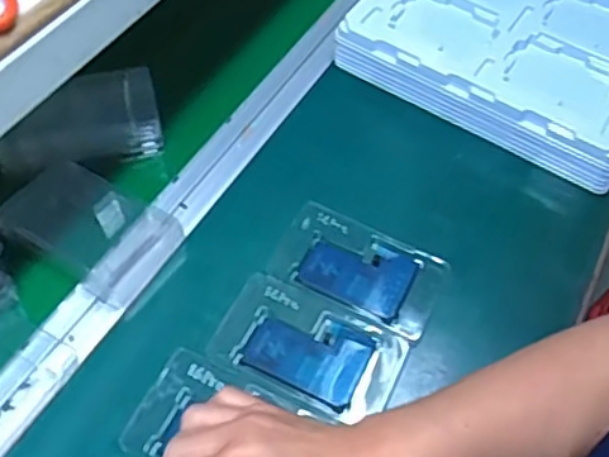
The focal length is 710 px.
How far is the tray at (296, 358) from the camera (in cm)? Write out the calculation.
Edge pixels: (227, 311), (391, 396)
Physical size ≈ 13.1 cm
Size in pixels = sqrt((391 - 227)^2 + (396 - 311)^2) = 185 px
Depth = focal length * physical size / size in pixels = 710 * 13.1 / 185 = 50.3 cm
